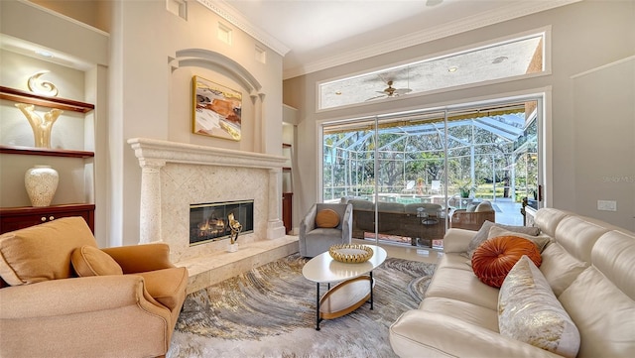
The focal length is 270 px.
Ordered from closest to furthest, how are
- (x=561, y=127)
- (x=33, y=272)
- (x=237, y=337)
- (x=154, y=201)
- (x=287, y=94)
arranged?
1. (x=33, y=272)
2. (x=237, y=337)
3. (x=154, y=201)
4. (x=561, y=127)
5. (x=287, y=94)

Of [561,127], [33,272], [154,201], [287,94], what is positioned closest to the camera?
[33,272]

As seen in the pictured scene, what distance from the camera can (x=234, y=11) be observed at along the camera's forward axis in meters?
3.78

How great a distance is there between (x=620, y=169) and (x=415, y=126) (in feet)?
8.09

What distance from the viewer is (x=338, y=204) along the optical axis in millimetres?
4305

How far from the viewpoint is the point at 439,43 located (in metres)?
4.23

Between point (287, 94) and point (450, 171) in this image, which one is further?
point (287, 94)

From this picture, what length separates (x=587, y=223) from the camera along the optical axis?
161 cm

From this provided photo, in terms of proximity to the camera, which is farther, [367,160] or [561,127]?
[367,160]

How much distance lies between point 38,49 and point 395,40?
452 centimetres

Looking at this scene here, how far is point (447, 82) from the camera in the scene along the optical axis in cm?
426

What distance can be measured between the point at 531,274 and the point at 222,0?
430 cm

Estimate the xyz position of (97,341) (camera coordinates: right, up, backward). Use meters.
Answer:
(-1.19, -0.88, -1.47)

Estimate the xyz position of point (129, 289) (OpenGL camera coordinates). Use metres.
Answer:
(-1.03, -0.60, -1.48)

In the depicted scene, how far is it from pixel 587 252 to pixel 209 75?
4147mm

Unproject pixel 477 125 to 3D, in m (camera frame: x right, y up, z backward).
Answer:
(2.50, 0.83, -4.21)

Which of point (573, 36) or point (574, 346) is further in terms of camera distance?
point (573, 36)

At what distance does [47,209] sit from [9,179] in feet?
1.43

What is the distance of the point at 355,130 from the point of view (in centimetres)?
519

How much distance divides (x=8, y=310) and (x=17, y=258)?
25 cm

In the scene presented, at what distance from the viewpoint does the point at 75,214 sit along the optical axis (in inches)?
108

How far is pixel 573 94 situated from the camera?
11.0ft

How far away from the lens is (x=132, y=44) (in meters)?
2.86
